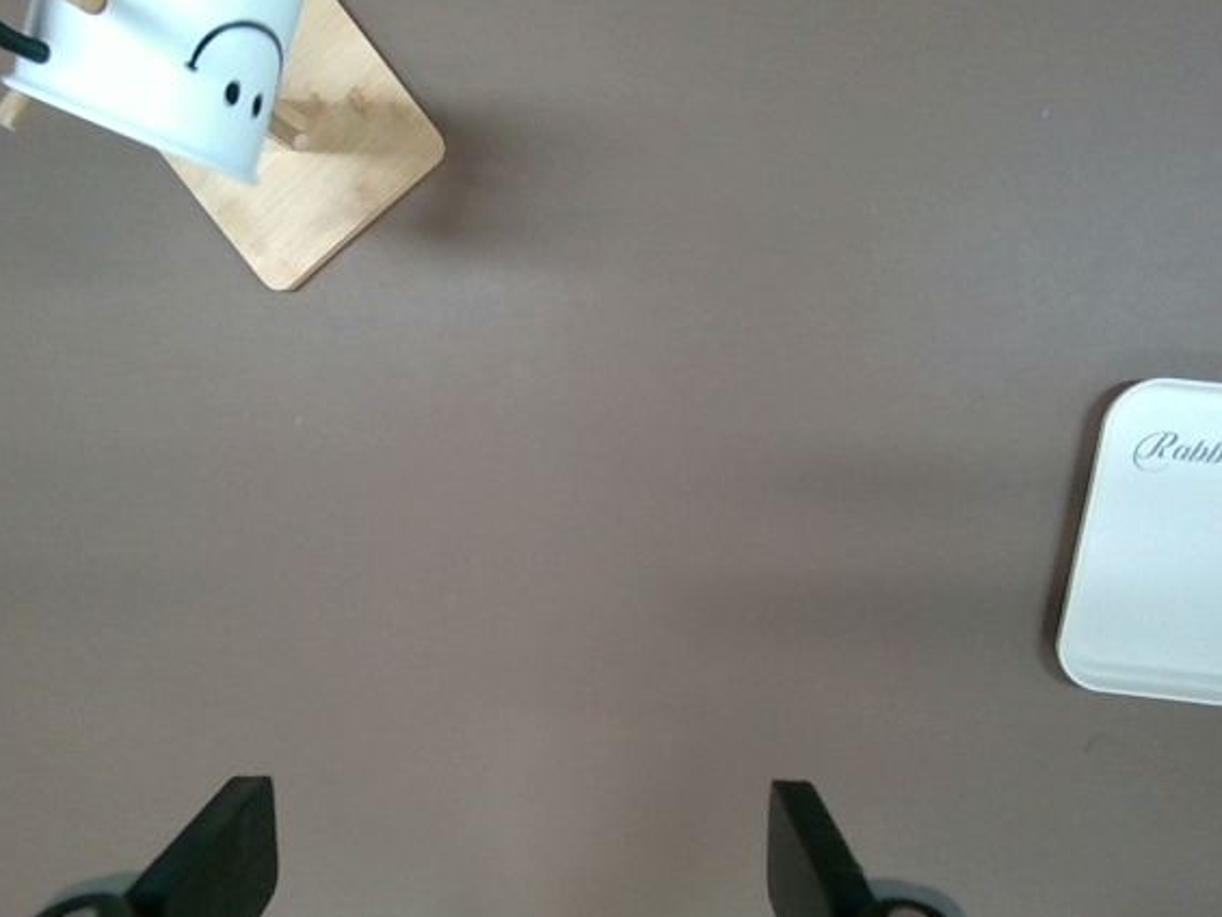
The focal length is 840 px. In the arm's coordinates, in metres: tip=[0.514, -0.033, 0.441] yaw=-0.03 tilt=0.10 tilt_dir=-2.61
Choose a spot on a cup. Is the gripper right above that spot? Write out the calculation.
Cup: at (176, 65)
Going straight down, the gripper lands at: (613, 507)
Gap right in the image ~ -0.145 m
Gap up in the image ~ 0.206 m
Image right, in the arm's axes = (cos(yaw), sin(yaw)) = (cos(-0.03), sin(-0.03)) = (1.000, -0.030)
Image up, in the arm's axes = (-sin(yaw), cos(yaw)) = (0.030, 1.000)
Move = gap right * image right + gap up * image up = -0.145 * (1.000, -0.030) + 0.206 * (0.030, 1.000) = (-0.139, 0.210) m
Goal = tip + move = (0.514, -0.033) + (-0.139, 0.210) = (0.375, 0.177) m
Length of the move = sqrt((-0.139)**2 + 0.210**2) = 0.252 m
Lined up (within 0.02 m)? 0.252 >= 0.02, so no
